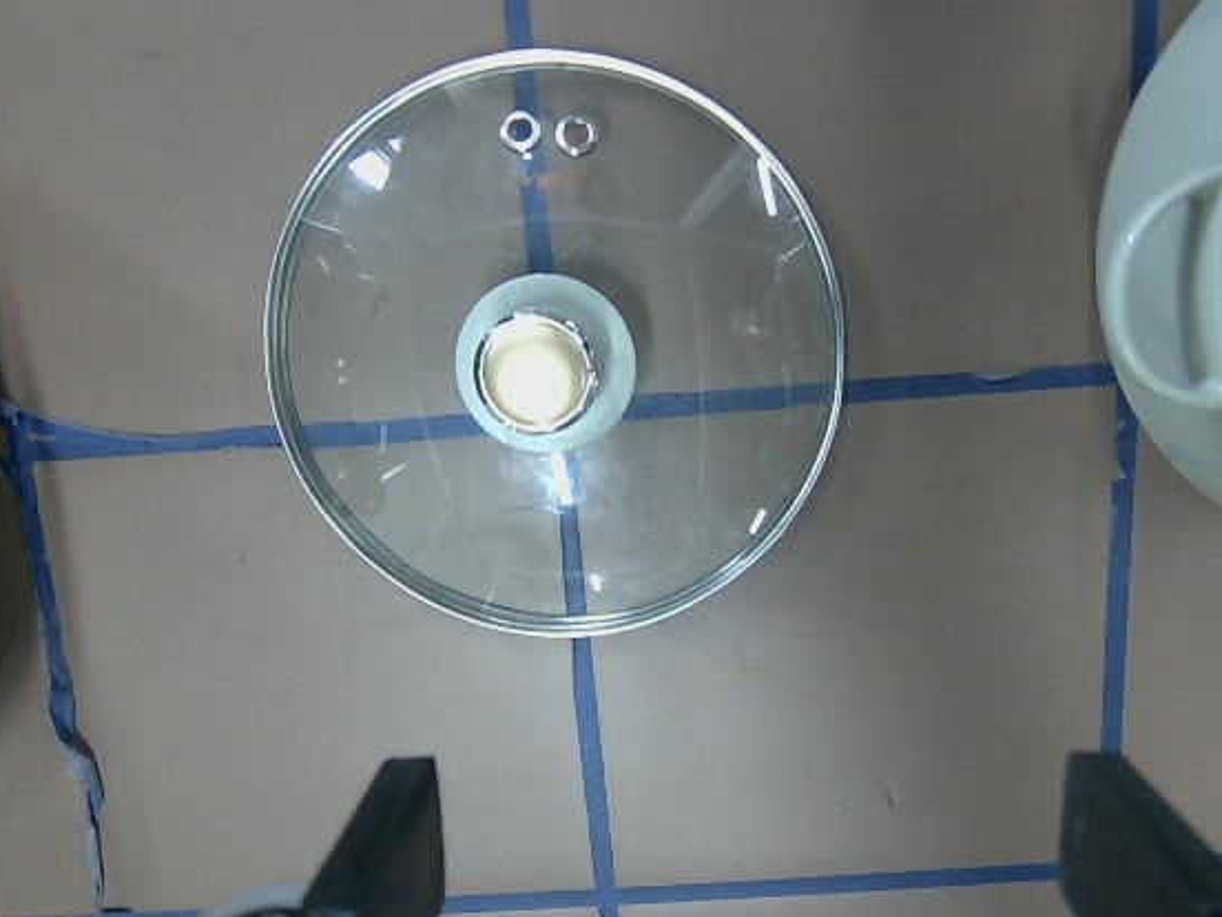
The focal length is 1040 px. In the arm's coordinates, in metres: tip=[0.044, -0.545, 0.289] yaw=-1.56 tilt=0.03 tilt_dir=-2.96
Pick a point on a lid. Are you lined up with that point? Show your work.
Lid: pixel (556, 320)
Going straight down, the gripper lands at: (714, 459)
Offset right in the picture ≈ -0.057 m
Offset up in the picture ≈ 0.061 m
Picture right, in the arm's axes = (cos(yaw), sin(yaw)) = (cos(-1.56), sin(-1.56)) = (0.011, -1.000)
Picture up, in the arm's axes = (-sin(yaw), cos(yaw)) = (1.000, 0.011)
Move = offset right × picture right + offset up × picture up = -0.057 × (0.011, -1.000) + 0.061 × (1.000, 0.011) = (0.060, 0.058) m
Target = tip + move = (0.044, -0.545) + (0.060, 0.058) = (0.104, -0.487) m
Distance to move = √(0.060² + 0.058²) = 0.083 m
Lined up (within 0.02 m)? 0.083 ≥ 0.02, so no
